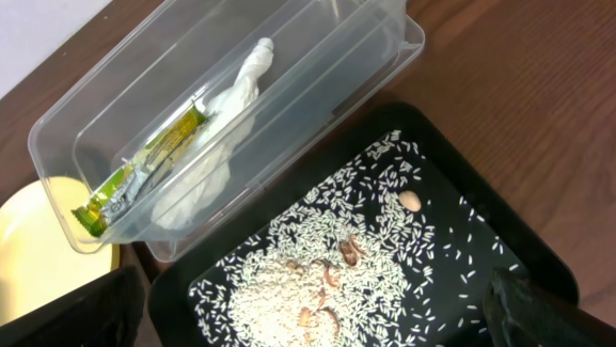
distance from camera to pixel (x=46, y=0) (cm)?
40.7 cm
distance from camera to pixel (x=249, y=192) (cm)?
31.6 cm
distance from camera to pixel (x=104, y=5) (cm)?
44.7 cm
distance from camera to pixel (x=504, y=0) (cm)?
29.8 cm
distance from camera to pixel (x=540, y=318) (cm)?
7.3 cm
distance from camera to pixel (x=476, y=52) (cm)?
29.4 cm
